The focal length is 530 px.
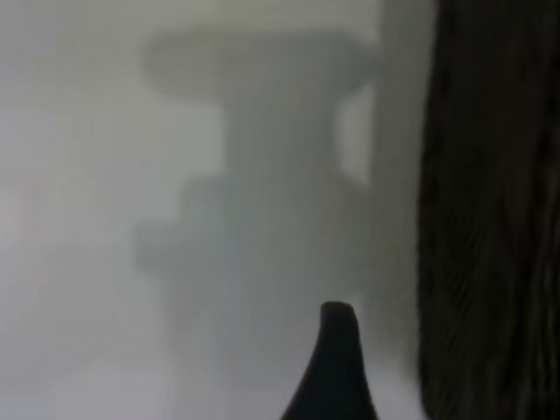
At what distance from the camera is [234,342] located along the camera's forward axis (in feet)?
0.903

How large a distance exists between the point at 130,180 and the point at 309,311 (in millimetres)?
111

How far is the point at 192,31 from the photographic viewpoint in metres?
0.252

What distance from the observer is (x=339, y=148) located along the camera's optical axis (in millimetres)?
265

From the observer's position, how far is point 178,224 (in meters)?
0.264

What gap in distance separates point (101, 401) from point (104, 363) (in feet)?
0.066

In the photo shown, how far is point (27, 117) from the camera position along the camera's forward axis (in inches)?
9.92

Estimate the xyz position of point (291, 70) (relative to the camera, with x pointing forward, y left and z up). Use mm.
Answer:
(258, -3, 70)

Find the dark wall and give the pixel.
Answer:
(490, 220)

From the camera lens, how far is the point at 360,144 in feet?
0.870

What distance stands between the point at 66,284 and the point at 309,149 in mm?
136

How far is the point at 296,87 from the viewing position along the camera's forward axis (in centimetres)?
25.9

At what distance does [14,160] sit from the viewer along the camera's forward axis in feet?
0.835

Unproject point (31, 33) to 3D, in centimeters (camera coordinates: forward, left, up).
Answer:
(24.7, 11.6, 8.4)
